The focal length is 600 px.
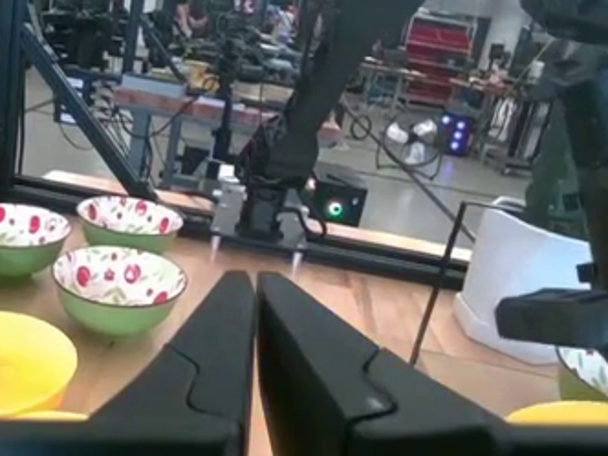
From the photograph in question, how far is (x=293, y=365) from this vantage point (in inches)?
3.08

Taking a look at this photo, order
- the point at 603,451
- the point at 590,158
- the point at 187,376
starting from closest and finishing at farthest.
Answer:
the point at 603,451
the point at 187,376
the point at 590,158

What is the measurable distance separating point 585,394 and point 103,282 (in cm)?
36.2

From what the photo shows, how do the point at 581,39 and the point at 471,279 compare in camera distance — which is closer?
the point at 581,39

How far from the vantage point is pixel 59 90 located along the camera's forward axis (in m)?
0.652

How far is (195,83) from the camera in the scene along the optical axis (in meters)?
1.684

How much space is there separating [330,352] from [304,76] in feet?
1.932

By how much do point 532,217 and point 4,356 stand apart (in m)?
0.471

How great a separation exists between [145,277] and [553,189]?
0.374 meters

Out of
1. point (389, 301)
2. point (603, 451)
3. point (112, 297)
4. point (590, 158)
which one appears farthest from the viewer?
point (389, 301)

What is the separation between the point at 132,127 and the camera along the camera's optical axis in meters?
1.598

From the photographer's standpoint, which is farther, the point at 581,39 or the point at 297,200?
the point at 297,200

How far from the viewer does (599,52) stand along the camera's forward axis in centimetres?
35.3

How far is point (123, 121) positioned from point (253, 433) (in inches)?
54.01

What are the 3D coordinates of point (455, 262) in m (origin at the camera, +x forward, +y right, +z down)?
(0.743, 0.172, 0.040)

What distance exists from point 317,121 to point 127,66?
123.5cm

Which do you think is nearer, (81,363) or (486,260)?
(81,363)

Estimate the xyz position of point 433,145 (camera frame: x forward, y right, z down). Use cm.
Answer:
(386.0, 77.4, -51.5)

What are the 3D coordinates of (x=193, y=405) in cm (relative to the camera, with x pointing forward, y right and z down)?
(5.9, -1.1, 1.8)

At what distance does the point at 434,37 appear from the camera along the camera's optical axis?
12.656 feet

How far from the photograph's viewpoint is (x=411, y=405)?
0.210 ft

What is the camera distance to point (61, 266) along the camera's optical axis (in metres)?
0.468

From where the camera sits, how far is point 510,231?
576mm
